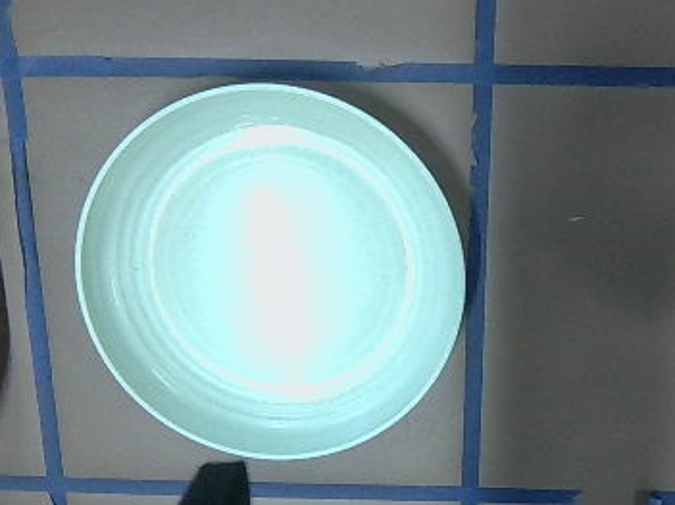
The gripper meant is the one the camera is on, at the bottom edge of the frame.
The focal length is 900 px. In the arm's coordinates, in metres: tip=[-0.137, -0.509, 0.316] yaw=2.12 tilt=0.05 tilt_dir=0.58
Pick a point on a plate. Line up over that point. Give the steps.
Plate: at (270, 256)
Where the gripper would land: (488, 189)
Error right in the image ≈ -0.115 m
Error up in the image ≈ -0.032 m
Image right, in the arm's axes = (cos(yaw), sin(yaw)) = (cos(2.12), sin(2.12)) = (-0.522, 0.853)
Image up, in the arm's axes = (-sin(yaw), cos(yaw)) = (-0.853, -0.522)
Move = error right × image right + error up × image up = -0.115 × (-0.522, 0.853) + (-0.032) × (-0.853, -0.522) = (0.087, -0.081) m
New position = tip + move = (-0.137, -0.509) + (0.087, -0.081) = (-0.050, -0.590) m
Distance to move = √(0.087² + (-0.081)²) = 0.119 m
Lined up before moving (within 0.02 m)? 0.119 ≥ 0.02, so no
